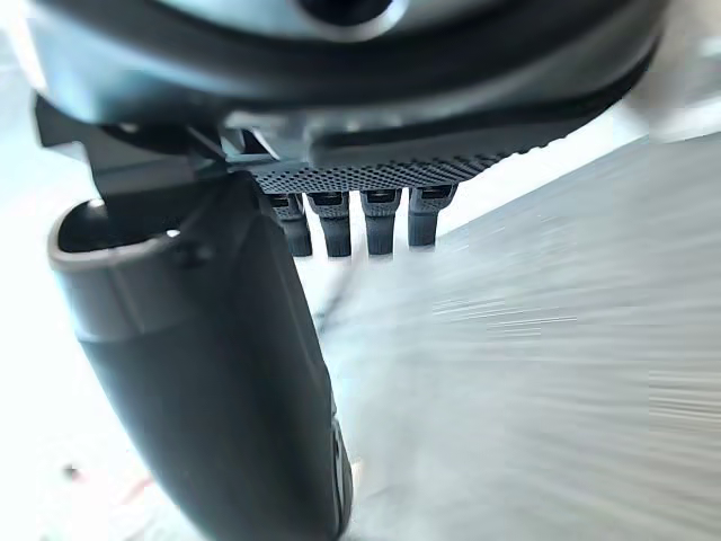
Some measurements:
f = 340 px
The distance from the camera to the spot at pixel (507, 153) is 6 centimetres.
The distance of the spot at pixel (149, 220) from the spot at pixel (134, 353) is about 2 centimetres.
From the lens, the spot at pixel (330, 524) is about 8 centimetres away.
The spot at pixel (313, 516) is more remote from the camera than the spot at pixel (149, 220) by 3 centimetres.
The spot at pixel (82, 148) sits 5 centimetres from the camera.
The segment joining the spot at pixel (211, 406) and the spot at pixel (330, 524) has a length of 5 centimetres.
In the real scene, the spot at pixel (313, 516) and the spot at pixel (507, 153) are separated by 9 centimetres, point to point.
